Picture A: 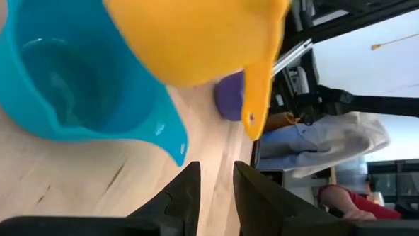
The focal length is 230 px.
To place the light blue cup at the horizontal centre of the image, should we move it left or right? Right.
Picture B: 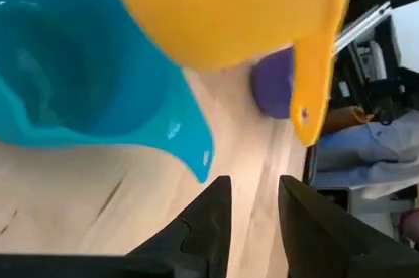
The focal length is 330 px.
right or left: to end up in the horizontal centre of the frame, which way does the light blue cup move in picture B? Right.
